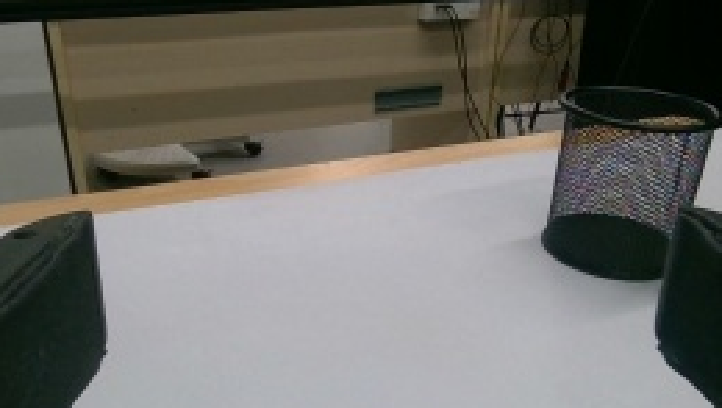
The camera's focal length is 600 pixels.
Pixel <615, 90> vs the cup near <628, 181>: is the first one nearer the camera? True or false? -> false
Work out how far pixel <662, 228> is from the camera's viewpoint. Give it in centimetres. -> Maybe 36.3 cm.
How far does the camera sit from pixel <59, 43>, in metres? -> Looks like 1.295 m.
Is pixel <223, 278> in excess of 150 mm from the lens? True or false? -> true
